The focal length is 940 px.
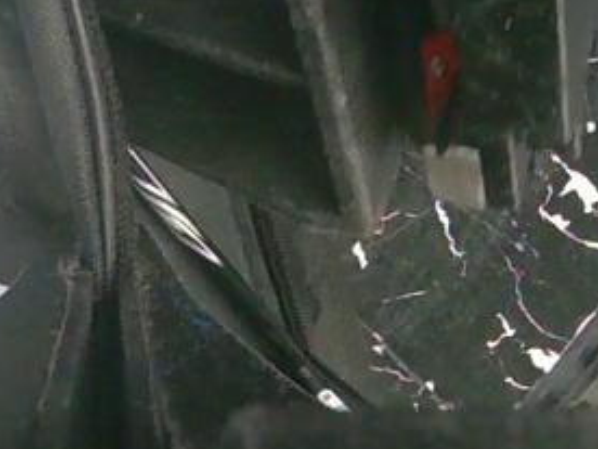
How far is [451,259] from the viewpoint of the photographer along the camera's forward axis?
29.4cm

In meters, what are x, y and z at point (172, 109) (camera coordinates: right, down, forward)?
(-0.019, -0.017, 0.142)

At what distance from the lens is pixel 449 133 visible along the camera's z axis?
0.370 ft

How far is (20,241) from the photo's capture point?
225 mm

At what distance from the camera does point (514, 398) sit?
0.328 m

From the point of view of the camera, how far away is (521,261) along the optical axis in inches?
12.19

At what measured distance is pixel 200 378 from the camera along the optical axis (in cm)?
8.4

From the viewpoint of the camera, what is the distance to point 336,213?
12.7 centimetres

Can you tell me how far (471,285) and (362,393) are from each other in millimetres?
47

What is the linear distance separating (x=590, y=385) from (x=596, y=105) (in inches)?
3.98

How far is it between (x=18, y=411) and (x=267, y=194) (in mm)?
64

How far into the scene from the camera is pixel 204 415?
75 mm

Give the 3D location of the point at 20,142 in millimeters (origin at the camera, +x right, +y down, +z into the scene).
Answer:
(-66, -19, 216)

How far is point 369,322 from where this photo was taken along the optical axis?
0.286 m

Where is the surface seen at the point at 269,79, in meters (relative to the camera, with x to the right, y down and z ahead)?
(-0.004, -0.020, 0.127)
